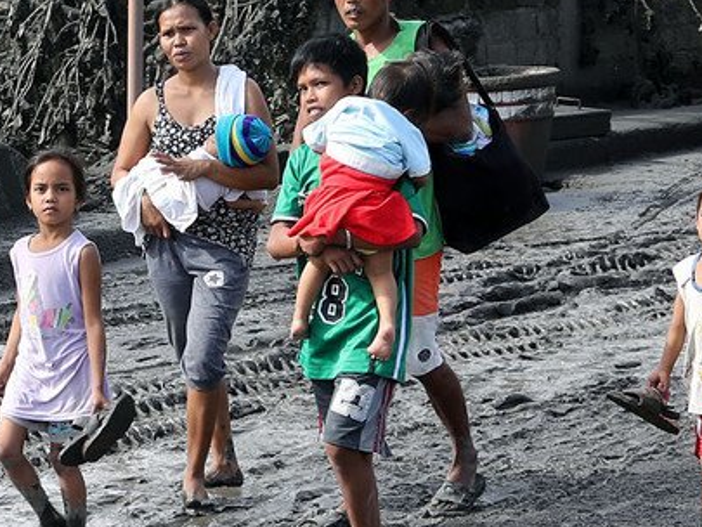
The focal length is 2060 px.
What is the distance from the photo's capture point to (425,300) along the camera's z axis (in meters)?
5.41

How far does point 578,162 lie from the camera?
14075mm

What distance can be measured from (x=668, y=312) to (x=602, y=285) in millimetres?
746

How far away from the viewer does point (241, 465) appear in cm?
653

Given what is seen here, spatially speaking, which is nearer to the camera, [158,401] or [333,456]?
[333,456]

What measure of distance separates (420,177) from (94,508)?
170cm

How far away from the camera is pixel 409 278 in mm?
5052

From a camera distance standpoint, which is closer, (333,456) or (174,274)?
(333,456)

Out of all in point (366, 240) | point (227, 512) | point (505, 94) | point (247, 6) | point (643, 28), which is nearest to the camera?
point (366, 240)

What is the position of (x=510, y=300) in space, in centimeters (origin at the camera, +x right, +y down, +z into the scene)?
(70, 16, 905)

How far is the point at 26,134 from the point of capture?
1414cm

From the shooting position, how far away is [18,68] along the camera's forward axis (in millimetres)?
14225

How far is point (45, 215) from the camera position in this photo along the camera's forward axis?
5.48 m

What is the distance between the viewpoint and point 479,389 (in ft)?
24.4

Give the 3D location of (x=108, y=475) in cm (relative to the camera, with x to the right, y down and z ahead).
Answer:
(-74, 65, 647)

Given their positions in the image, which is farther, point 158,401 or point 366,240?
point 158,401

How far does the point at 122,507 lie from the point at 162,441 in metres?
0.81

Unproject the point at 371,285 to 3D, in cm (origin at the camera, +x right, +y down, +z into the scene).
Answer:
(5, 5, 496)

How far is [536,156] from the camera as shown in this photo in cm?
1250

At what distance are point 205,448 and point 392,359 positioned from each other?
4.02ft

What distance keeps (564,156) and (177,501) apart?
819 centimetres

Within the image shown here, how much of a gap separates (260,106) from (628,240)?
4.89 meters

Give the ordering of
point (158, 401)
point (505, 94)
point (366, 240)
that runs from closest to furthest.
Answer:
point (366, 240), point (158, 401), point (505, 94)
